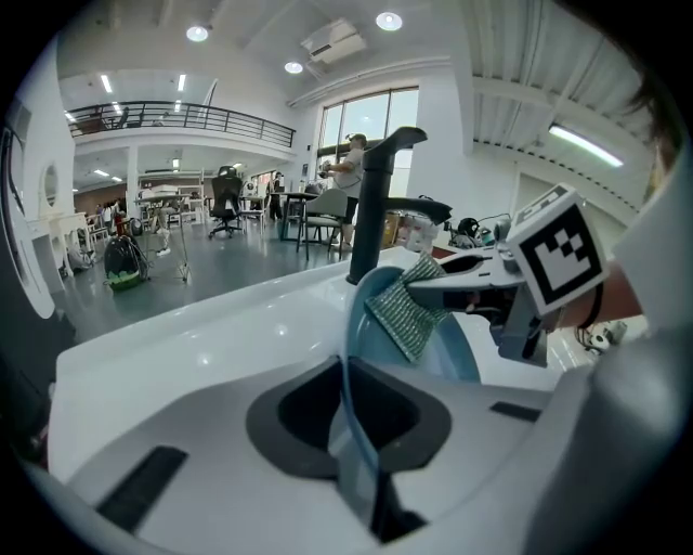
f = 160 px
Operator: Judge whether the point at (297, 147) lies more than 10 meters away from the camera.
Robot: no
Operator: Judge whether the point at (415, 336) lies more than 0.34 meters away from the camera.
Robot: no
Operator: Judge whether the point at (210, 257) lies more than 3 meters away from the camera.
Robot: no
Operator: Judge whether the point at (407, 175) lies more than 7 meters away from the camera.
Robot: no
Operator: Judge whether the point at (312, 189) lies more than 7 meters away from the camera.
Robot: no
